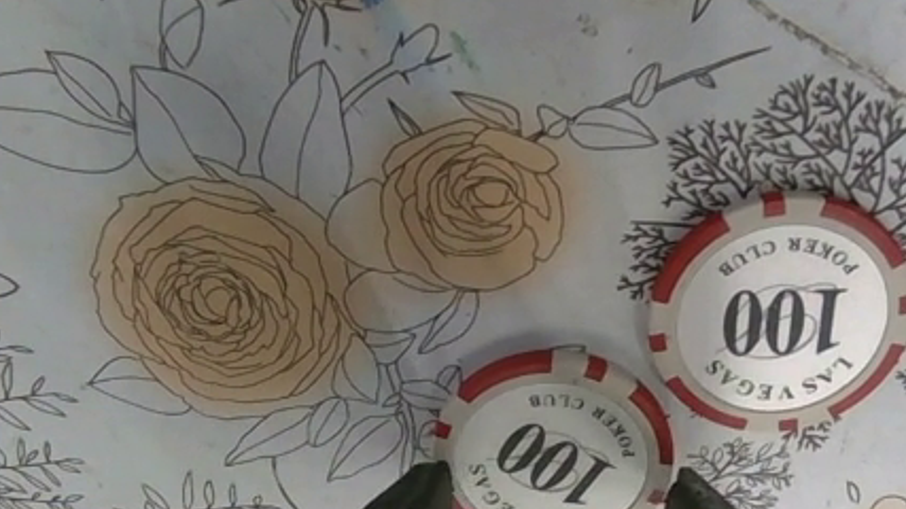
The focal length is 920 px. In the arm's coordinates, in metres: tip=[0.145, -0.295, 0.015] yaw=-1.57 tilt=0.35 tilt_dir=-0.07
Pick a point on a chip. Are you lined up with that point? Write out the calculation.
Chip: pixel (552, 423)
Where the gripper would land: (552, 470)
Gap right in the image ~ 0.000 m
Gap up in the image ~ 0.009 m
Image right, in the arm's axes = (cos(yaw), sin(yaw)) = (cos(-1.57), sin(-1.57)) = (0.001, -1.000)
Image up, in the arm's axes = (-sin(yaw), cos(yaw)) = (1.000, 0.001)
Move = gap right * image right + gap up * image up = 0.000 * (0.001, -1.000) + 0.009 * (1.000, 0.001) = (0.009, 0.000) m
Target = tip + move = (0.145, -0.295) + (0.009, 0.000) = (0.154, -0.295) m
Length of the move = sqrt(0.009**2 + 0.000**2) = 0.009 m
Lined up (within 0.02 m)? 0.009 < 0.02, so yes
